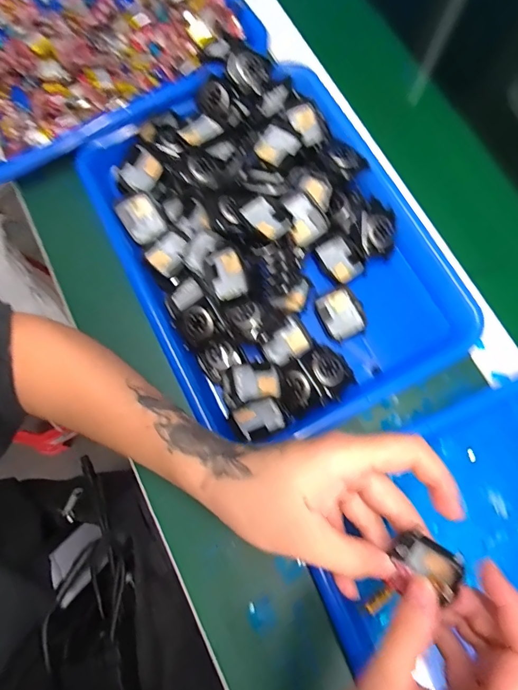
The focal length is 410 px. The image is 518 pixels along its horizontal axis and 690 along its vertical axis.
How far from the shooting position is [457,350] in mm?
335

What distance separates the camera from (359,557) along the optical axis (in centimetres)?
22.1

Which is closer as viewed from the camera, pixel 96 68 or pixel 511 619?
pixel 511 619

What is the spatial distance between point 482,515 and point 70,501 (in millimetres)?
390

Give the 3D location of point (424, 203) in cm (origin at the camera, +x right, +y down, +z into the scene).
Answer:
(37.4, -31.9, 92.3)

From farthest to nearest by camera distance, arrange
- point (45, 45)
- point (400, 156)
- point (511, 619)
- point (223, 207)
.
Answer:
1. point (400, 156)
2. point (45, 45)
3. point (223, 207)
4. point (511, 619)

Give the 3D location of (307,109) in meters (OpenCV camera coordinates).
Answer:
(0.045, -0.217, 0.376)

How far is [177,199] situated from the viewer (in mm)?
363

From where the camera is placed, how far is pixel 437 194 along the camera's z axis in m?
0.899

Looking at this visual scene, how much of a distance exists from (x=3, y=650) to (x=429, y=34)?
1004 millimetres

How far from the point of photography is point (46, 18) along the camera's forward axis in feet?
1.429

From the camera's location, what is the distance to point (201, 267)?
1.142ft

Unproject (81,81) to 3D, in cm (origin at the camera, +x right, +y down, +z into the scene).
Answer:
(-17.6, -26.2, 40.6)

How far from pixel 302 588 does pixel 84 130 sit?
1.440ft

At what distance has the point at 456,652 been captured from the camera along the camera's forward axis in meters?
0.235

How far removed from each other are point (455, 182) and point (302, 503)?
0.877 meters

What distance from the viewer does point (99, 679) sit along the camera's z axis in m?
0.341

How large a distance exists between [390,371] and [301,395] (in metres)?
0.079

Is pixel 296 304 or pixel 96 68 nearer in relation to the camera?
pixel 296 304

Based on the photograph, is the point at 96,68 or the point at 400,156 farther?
the point at 400,156

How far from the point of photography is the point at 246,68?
0.387 m

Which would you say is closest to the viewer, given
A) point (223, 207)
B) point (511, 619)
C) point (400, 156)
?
point (511, 619)

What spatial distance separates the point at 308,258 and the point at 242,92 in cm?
17.7
